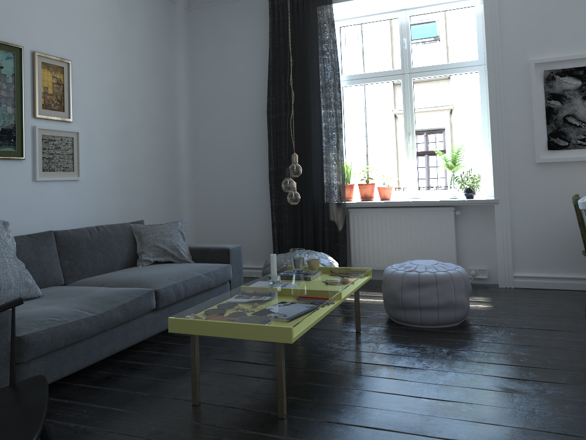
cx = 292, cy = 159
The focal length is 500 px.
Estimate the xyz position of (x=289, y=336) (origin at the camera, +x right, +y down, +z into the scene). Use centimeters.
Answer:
(-2, 71, 204)

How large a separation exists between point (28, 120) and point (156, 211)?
1654 mm

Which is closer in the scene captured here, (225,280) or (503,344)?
(503,344)

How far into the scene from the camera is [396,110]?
17.4 ft

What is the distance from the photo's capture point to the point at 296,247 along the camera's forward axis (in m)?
5.01

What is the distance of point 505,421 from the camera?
2.01 meters

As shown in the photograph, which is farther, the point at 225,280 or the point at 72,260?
the point at 225,280

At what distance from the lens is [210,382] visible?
252 cm

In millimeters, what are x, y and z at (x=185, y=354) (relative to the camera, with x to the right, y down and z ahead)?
(-632, 1141, 2952)

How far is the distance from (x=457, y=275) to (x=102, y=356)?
7.31 ft

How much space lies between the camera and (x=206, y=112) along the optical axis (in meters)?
5.60

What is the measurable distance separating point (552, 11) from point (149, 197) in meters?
4.03

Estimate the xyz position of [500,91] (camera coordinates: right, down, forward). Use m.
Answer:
(1.83, -0.60, 4.45)

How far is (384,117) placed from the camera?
17.5ft

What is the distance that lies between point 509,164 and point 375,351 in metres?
2.34

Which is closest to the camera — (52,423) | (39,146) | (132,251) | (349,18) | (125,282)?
(52,423)

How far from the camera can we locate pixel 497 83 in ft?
14.6

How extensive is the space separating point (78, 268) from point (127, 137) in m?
1.53

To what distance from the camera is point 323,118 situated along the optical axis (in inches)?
195

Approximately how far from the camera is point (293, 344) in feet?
10.1

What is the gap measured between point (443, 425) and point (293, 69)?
369cm

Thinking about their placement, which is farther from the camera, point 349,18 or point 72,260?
point 349,18

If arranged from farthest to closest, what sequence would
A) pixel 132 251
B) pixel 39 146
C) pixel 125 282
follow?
1. pixel 132 251
2. pixel 39 146
3. pixel 125 282
